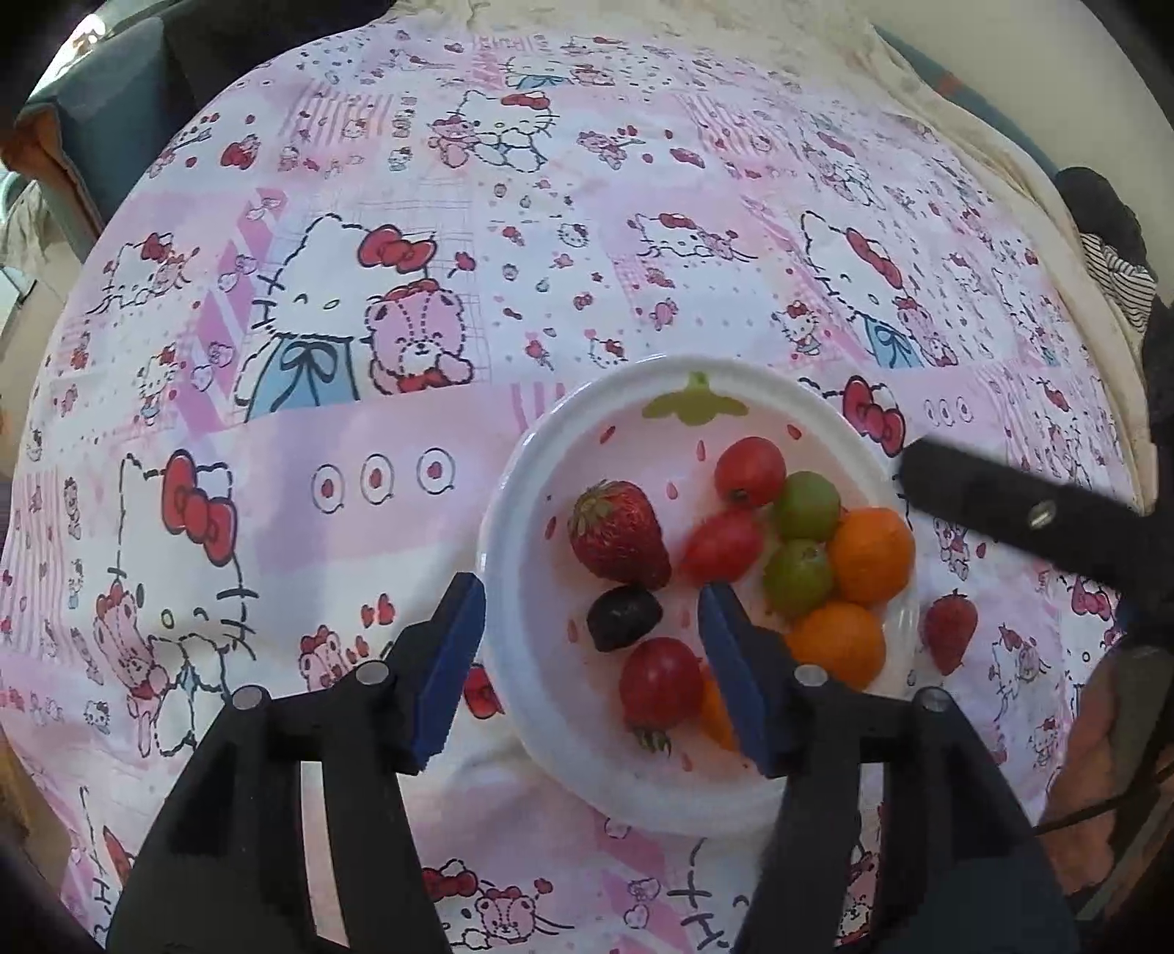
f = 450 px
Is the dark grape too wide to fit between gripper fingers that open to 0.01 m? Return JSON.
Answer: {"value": true}
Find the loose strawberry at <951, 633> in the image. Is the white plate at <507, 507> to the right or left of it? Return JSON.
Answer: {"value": "left"}
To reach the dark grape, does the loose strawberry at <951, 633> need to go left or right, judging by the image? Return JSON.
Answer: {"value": "left"}
